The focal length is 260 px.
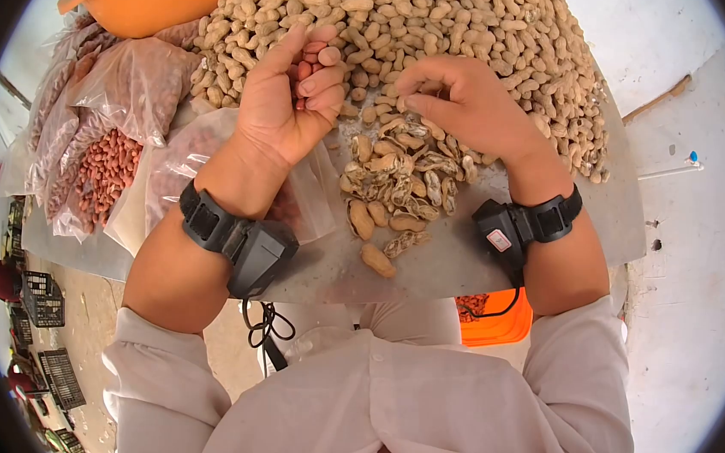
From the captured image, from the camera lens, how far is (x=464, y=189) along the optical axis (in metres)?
0.27

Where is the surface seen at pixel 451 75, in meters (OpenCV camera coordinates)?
(0.067, -0.114, 0.166)

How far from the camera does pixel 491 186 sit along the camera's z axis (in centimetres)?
26.2

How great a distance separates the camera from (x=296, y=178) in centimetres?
22.6

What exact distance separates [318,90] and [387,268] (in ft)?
0.54

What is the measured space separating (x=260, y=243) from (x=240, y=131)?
86 mm

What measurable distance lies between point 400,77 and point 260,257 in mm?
187

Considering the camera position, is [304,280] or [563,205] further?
[304,280]

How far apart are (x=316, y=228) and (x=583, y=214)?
0.24m

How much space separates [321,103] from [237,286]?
15.9 centimetres

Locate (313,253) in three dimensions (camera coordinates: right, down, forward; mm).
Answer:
(-48, 27, 252)

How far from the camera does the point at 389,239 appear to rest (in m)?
0.25

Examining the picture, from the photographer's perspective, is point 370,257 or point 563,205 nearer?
point 563,205

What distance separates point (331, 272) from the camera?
0.25 m

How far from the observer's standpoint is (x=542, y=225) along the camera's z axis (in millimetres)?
184

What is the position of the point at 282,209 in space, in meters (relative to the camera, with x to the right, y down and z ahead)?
(-0.076, -0.016, 0.241)

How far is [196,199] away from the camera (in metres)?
0.17

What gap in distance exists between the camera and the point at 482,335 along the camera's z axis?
0.79 metres

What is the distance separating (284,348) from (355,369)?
275 mm

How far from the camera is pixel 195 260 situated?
171 millimetres
